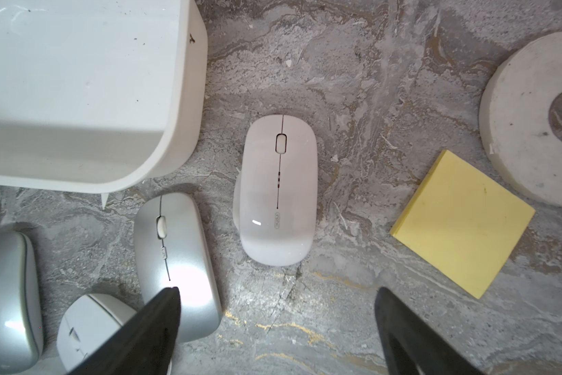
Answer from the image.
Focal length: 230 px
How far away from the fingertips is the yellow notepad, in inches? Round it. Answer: Around 6 inches, I'd say.
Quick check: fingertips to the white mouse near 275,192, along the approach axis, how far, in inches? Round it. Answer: The white mouse near 275,192 is 3 inches ahead.
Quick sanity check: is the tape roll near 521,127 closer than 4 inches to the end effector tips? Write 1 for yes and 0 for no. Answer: 0
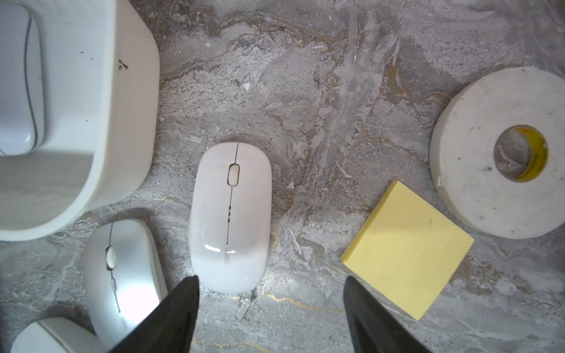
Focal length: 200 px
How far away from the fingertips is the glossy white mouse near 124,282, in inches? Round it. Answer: Around 5 inches, I'd say.
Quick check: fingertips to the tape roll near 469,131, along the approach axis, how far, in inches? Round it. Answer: The tape roll is 4 inches ahead.
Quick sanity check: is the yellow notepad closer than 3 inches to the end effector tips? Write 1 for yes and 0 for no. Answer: 0
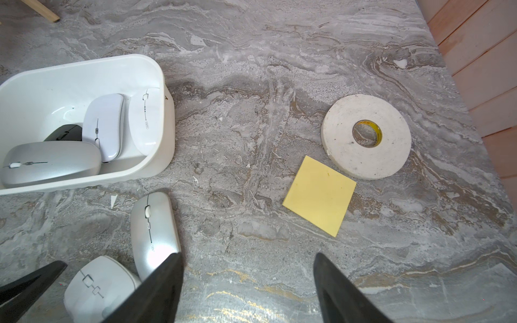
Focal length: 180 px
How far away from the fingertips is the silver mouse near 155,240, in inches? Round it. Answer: Around 7 inches, I'd say.
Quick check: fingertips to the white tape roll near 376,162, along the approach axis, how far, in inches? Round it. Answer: The white tape roll is 6 inches ahead.
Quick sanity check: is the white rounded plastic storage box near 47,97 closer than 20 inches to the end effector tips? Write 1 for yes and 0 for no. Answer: 1
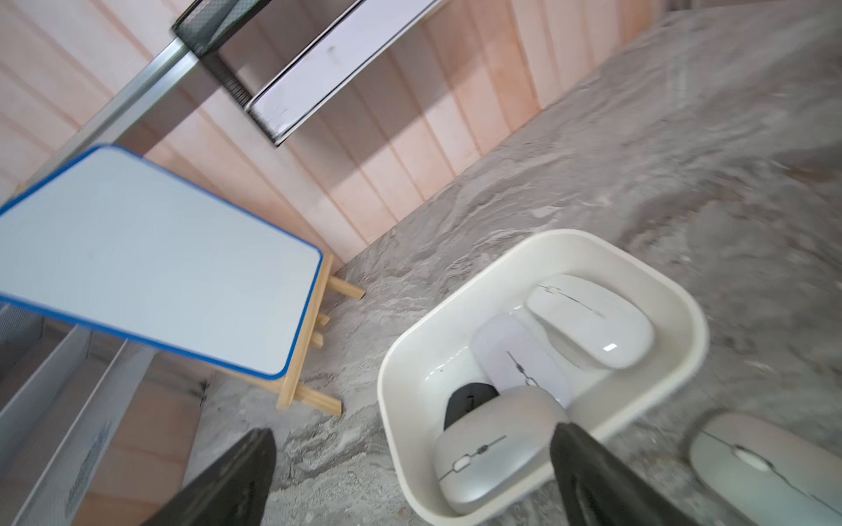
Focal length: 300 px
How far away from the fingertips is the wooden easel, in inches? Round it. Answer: Around 11 inches, I'd say.
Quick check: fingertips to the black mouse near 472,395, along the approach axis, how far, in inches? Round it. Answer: The black mouse near 472,395 is 5 inches ahead.
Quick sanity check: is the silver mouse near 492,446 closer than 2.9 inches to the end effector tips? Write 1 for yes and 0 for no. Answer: 0
